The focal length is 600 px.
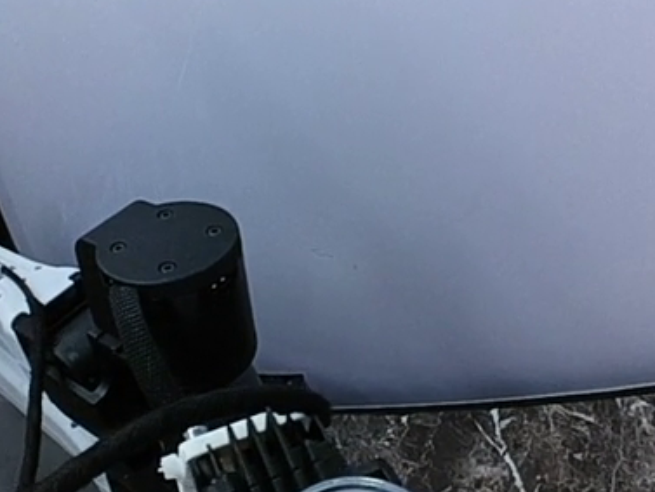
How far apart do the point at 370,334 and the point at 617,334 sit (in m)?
0.24

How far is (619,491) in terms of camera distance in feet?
1.37

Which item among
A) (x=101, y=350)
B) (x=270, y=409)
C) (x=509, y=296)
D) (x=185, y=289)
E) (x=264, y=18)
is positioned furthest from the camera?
(x=509, y=296)

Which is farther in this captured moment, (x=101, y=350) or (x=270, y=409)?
(x=101, y=350)

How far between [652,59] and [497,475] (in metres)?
0.36

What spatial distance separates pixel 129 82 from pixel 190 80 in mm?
54

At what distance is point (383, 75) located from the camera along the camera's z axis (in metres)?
0.43

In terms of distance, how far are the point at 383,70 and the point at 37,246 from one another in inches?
15.06

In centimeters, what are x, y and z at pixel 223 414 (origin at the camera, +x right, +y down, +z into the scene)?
(-2.8, 4.5, 15.3)

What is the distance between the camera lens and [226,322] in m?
0.21

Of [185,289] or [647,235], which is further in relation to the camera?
[647,235]

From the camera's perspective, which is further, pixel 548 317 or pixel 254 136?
pixel 548 317

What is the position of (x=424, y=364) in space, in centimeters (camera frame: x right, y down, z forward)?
(9.4, 11.5, 56.9)

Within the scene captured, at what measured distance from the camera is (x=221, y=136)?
1.548ft

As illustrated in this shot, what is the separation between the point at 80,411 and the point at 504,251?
0.36 m

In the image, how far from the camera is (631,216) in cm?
46.4

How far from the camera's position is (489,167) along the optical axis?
458 millimetres

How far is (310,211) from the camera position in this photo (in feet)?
1.63

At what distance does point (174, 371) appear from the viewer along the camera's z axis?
20.6cm

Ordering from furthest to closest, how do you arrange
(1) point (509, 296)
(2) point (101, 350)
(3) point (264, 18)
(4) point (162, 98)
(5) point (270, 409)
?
(1) point (509, 296), (4) point (162, 98), (3) point (264, 18), (2) point (101, 350), (5) point (270, 409)

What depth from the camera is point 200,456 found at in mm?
152

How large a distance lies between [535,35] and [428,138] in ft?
0.38

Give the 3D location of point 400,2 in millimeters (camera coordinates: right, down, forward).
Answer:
(51, -174, 400)
